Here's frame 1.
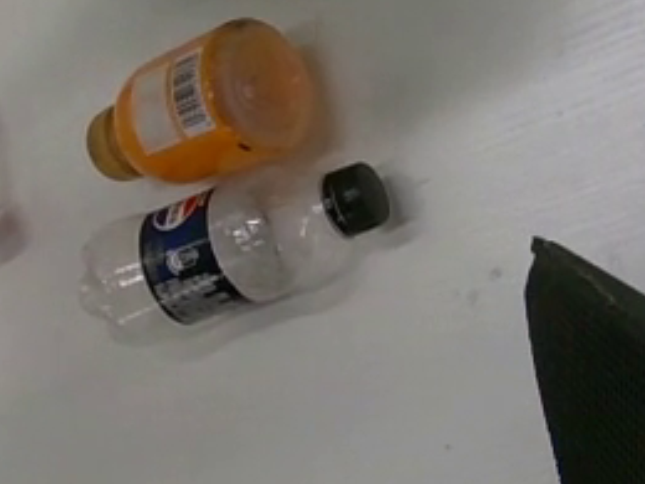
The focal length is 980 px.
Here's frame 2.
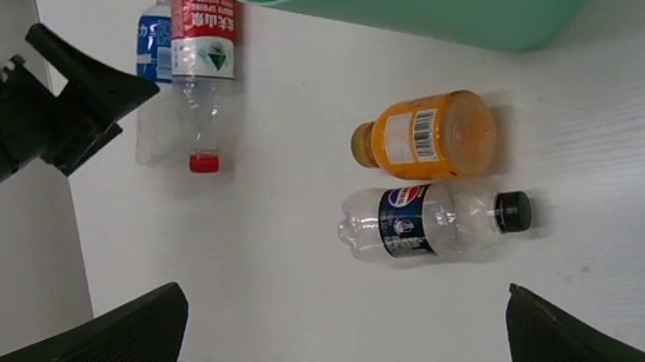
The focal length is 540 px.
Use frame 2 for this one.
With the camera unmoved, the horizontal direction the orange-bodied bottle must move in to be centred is left.
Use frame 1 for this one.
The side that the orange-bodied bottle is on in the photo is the left.
